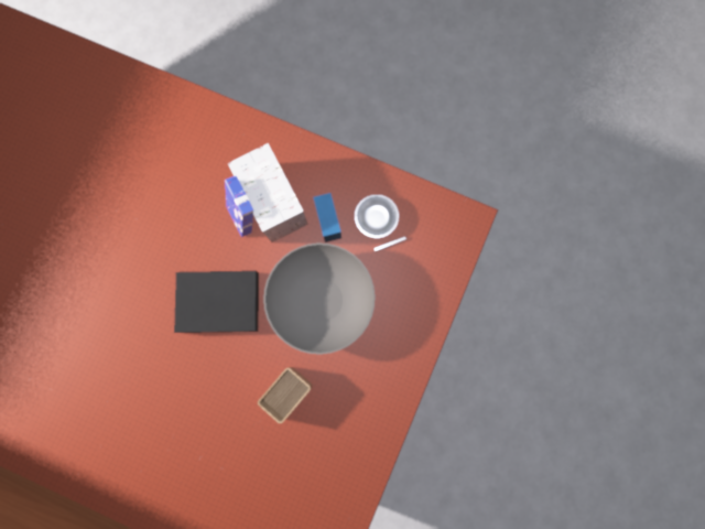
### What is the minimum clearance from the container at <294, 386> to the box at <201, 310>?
9 cm

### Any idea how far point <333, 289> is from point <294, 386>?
19 cm

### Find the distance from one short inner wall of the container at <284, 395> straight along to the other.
8 cm

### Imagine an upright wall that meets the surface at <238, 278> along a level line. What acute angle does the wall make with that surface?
90°

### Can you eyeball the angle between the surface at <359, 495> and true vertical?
90°

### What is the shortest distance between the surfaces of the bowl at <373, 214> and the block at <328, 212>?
3 cm

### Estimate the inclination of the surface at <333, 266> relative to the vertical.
49°

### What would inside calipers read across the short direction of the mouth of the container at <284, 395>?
5 cm

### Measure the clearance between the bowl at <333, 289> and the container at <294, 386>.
4 cm

